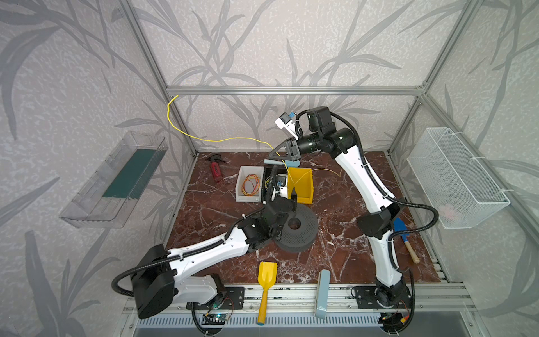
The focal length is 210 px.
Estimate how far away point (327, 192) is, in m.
1.057
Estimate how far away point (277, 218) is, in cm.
56.1
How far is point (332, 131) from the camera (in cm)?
61.7
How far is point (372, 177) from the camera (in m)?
0.542
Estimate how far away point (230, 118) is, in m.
1.106
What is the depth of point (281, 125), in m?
0.640
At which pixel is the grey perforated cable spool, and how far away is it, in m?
(306, 233), 0.847 m
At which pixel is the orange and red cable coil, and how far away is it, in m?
(250, 186), 1.013 m
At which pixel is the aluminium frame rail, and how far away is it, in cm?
(413, 91), 96.9 cm
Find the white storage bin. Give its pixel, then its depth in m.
(249, 184), 1.015 m
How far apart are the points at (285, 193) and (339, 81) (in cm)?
62.7
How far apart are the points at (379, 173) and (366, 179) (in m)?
0.677
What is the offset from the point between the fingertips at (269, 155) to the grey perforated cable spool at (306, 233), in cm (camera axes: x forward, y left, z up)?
16.6, -14.3, -30.9
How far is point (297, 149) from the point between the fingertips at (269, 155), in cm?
10.8
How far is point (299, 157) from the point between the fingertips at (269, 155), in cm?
11.0
